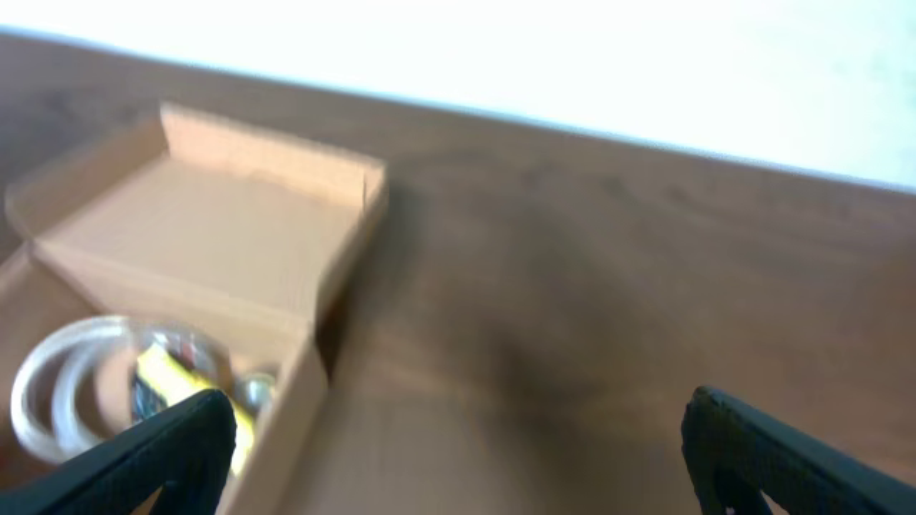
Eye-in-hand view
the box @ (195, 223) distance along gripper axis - 23.8 centimetres
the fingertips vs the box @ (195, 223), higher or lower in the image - lower
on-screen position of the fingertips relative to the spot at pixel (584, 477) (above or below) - above
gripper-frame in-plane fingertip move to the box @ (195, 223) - left by 18.7 centimetres, down by 4.6 centimetres
